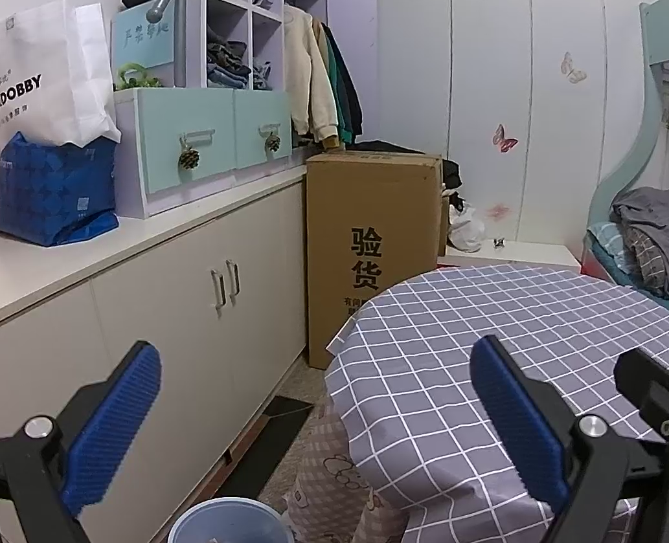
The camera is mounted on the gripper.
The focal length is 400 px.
Prompt: depth of point [264, 410] relative to point [141, 37], how much more
In m, please. Return JSON.
Response: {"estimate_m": 0.448}

Prompt: I need the depth offset of point [645, 132] relative to the checkered table at [524, 338], please. In m, please. Return JSON.
Response: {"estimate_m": 0.924}

Prompt: Report the point-to-point distance between point [38, 173] and the checkered table at [524, 338]. In m, please. Return JSON.
Response: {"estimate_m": 0.886}

Prompt: How far back from the lens is point [223, 50]? In m, please. Return JSON.
Response: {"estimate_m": 0.975}

Prompt: Point [422, 219] is how far from the camera? In m, please. Return JSON.
Response: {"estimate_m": 1.271}

Prompt: Checking: how far is point [219, 397] from my camera right now? In m, please. Return JSON.
Response: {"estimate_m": 1.028}

Prompt: Estimate the camera's range to point [38, 173]. In m, please. Return JSON.
Response: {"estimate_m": 0.596}

